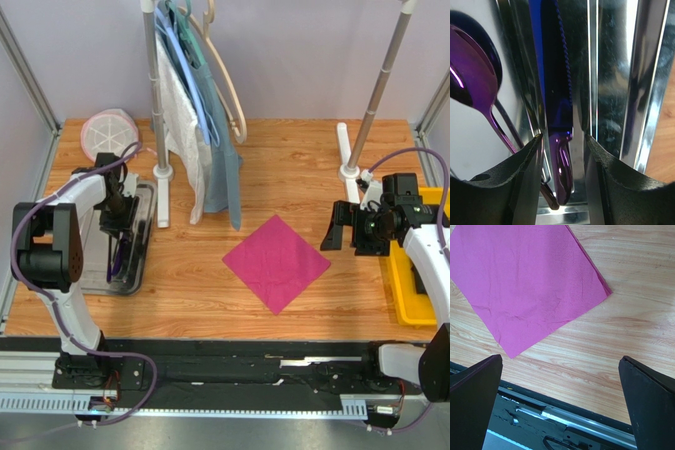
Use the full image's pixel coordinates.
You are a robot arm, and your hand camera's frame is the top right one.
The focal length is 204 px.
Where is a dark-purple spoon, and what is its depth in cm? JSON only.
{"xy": [451, 65], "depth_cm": 10.1}
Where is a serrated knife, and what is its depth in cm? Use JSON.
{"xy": [557, 84], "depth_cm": 13.2}
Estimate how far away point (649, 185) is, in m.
0.06
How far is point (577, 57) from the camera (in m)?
0.12
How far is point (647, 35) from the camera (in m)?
0.11
